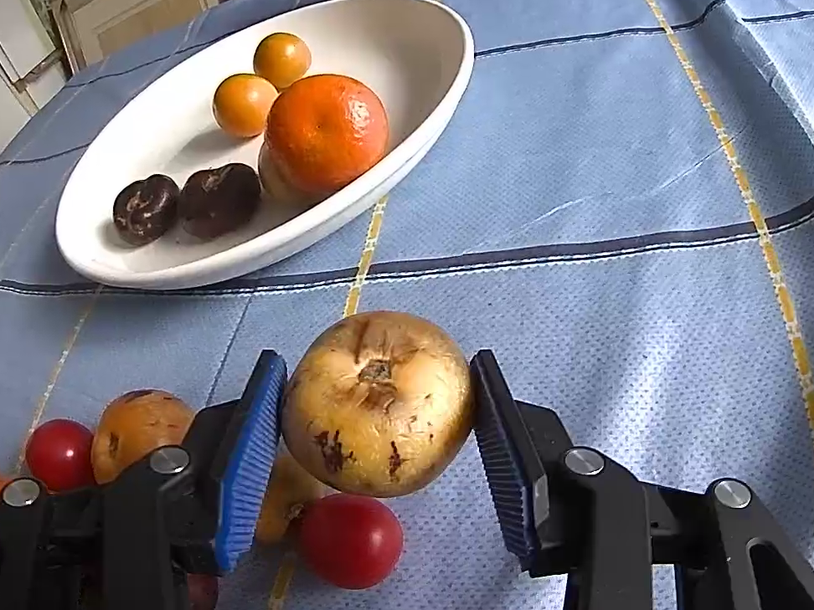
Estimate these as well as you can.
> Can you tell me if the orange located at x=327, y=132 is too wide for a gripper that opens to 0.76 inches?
yes
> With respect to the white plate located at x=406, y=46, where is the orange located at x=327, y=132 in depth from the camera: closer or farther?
closer
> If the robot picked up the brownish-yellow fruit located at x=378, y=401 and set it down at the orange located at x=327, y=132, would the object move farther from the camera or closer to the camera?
farther
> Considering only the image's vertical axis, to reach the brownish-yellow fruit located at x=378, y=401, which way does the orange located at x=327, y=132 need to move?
down
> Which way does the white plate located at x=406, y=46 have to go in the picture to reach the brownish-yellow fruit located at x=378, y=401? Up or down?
down
